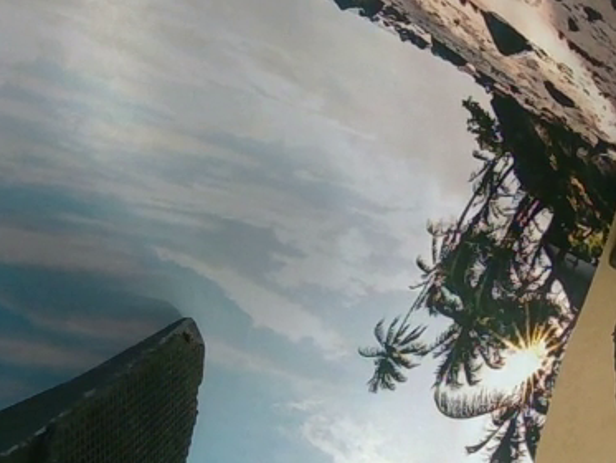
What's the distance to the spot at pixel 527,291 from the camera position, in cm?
About 22.8 cm

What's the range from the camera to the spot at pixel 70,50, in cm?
About 12.8 cm

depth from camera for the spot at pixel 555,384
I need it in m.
About 0.252 m

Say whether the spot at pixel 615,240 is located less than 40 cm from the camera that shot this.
Yes

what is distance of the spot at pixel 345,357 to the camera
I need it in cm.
About 18.4 cm

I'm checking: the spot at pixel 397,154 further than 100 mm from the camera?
Yes

